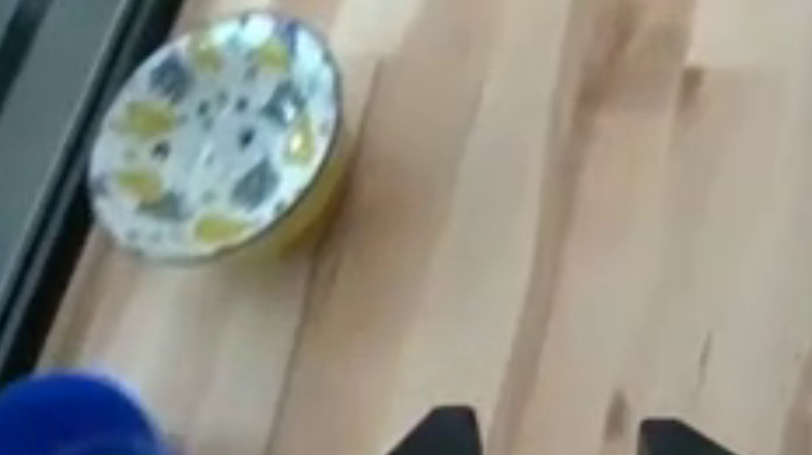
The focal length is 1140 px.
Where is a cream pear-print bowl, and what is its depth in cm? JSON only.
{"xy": [218, 155], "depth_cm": 52.8}
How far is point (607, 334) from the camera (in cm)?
44.0
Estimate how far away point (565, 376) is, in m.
0.44
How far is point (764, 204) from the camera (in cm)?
44.0
